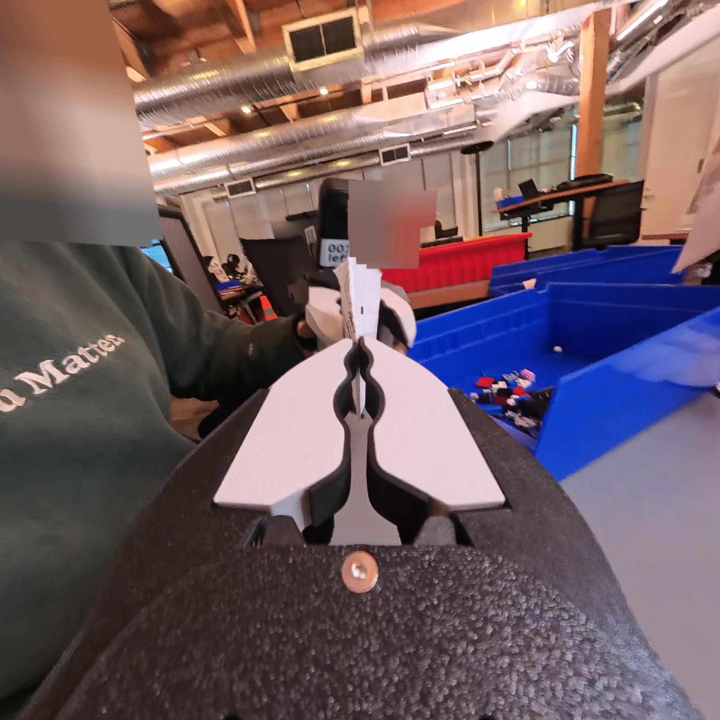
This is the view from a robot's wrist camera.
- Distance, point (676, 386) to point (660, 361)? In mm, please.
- 57 millimetres
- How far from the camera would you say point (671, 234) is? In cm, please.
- 157.8 centimetres
